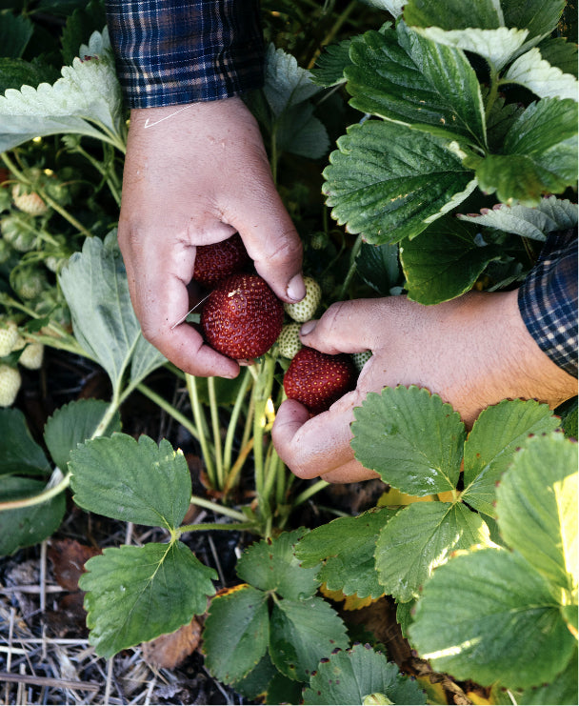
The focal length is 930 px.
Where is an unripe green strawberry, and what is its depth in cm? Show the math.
Location: (306, 302)
Opposite edges: (294, 320), (317, 283)
Apparent size = √((317 − 294)² + (320 − 283)²) = 44 px
Physical size ≈ 2.7 cm
Distance from the camera = focal length × physical size ÷ apparent size = 930 × 2.7 ÷ 44 = 57.1 cm
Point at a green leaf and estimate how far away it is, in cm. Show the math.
Location: (491, 621)
Opposite edges: (423, 595), (573, 652)
Apparent size = √((573 − 423)² + (652 − 595)²) = 160 px
Physical size ≈ 7.4 cm
Distance from the camera = focal length × physical size ÷ apparent size = 930 × 7.4 ÷ 160 = 43.0 cm
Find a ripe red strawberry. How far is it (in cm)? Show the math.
Location: (242, 317)
Opposite edges: (230, 357), (255, 274)
Apparent size = √((255 − 230)² + (357 − 274)²) = 87 px
Physical size ≈ 5.0 cm
Distance from the camera = focal length × physical size ÷ apparent size = 930 × 5.0 ÷ 87 = 53.4 cm
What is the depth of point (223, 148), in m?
0.531
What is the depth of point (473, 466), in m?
0.504
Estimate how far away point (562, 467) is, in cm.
42.6
